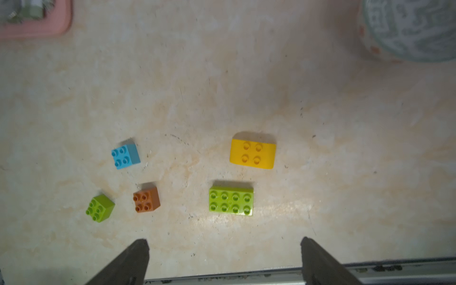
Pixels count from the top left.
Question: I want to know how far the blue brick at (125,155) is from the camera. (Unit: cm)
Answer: 25.5 centimetres

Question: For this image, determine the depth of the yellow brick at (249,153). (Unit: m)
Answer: 0.213 metres

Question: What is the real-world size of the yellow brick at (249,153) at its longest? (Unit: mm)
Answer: 59 millimetres

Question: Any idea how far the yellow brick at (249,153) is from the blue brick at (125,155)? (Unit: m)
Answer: 0.195 metres

